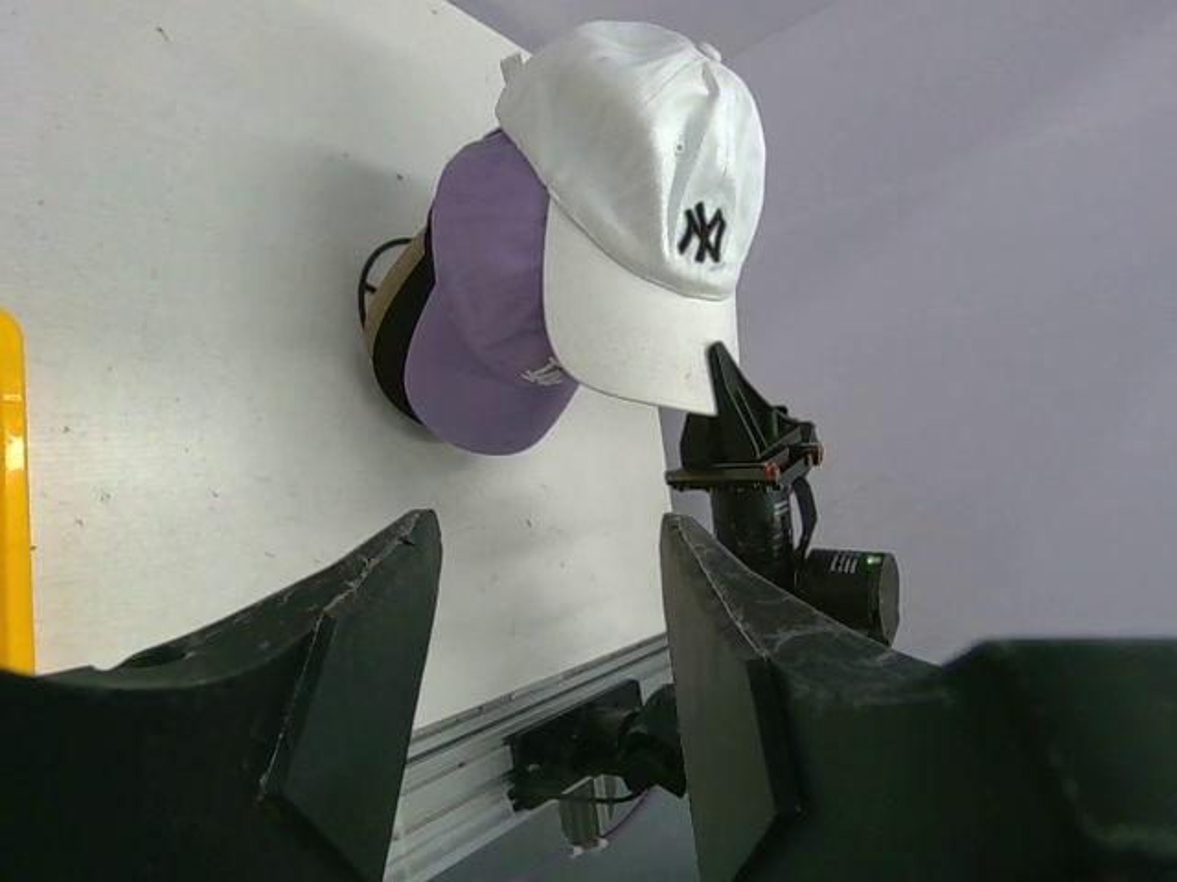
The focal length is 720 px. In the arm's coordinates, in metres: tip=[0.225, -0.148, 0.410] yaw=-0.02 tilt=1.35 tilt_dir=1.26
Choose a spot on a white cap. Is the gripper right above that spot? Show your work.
White cap: pixel (639, 133)
Spot straight below the gripper: (19, 614)
Gap right in the picture ≈ 0.177 m
Gap up in the picture ≈ 0.277 m
Picture right, in the arm's axes = (cos(yaw), sin(yaw)) = (cos(-0.02), sin(-0.02)) = (1.000, -0.020)
Picture up, in the arm's axes = (-sin(yaw), cos(yaw)) = (0.020, 1.000)
Move = gap right * picture right + gap up * picture up = 0.177 * (1.000, -0.020) + 0.277 * (0.020, 1.000) = (0.183, 0.273) m
New position = tip + move = (0.225, -0.148) + (0.183, 0.273) = (0.408, 0.125) m
Distance to move = sqrt(0.183^2 + 0.273^2) = 0.329 m
Lined up (within 0.02 m)? 0.329 >= 0.02, so no
